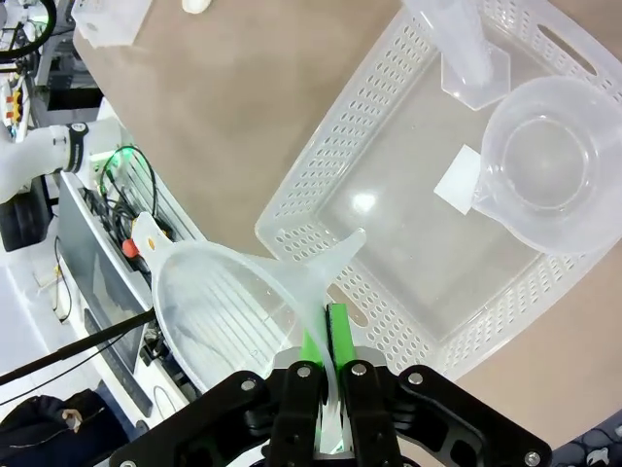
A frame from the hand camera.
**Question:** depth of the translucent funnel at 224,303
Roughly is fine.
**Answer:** 16cm or so.

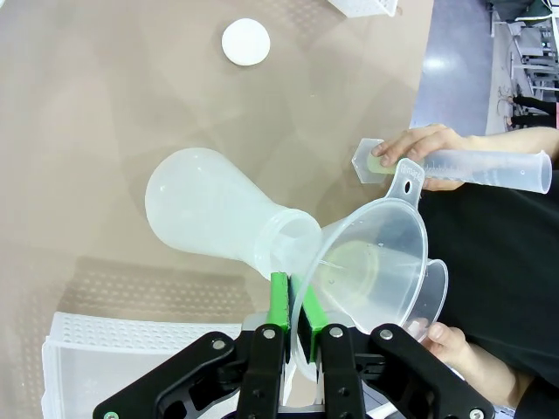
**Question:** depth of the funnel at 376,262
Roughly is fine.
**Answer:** 19cm or so.

